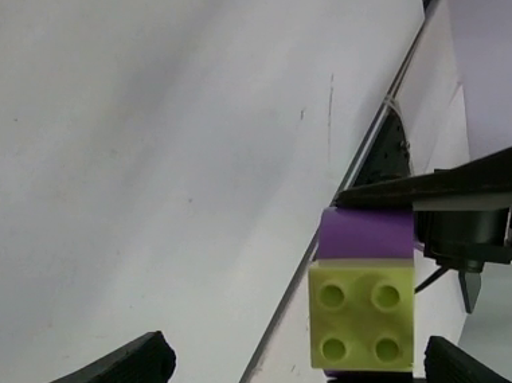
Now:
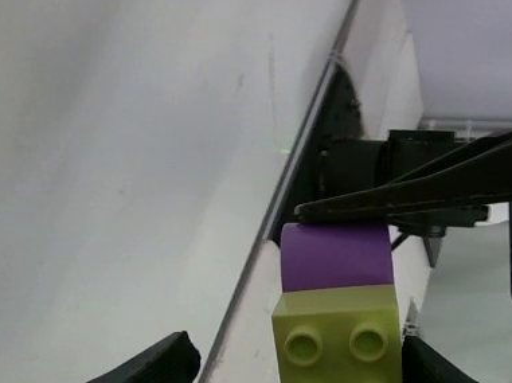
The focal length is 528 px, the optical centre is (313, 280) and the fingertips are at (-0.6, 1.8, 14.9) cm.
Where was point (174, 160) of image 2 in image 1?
[234, 179]
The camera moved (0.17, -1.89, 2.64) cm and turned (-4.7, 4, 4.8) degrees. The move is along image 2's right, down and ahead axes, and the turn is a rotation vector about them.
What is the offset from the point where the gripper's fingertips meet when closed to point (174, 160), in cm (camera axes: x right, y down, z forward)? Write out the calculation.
In image 1: (234, 179)
Lens distortion: small
Without the rotation = (234, 179) rotated by (4.7, -4, -4.8) degrees = (184, 140)
Shift in y = 140 - 160 = -20 px
Pixels from centre = 140 - 280 = -140 px
Depth = (focal length * move down - pixels from centre * move ahead) / shift = (528 * (-1.89) - (-140) * 2.64) / (-20) = (-997.92 - (-369.6)) / (-20) = -628.32 / (-20) = 31.4 cm
Right of the camera = (x - centre x) * depth / focal length = (174 - 313) * 31.4 / 528 = -8.3 cm
Down from the camera = (y - centre y) * depth / focal length = (160 - 280) * 31.4 / 528 = -7.1 cm
From the fingertips = (right, down, depth) - fingertips = (-8.3, -7.1, 31.4) - (-0.6, 1.8, 14.9) = (-7.7, -8.9, 16.5) cm
Between the fingers? no
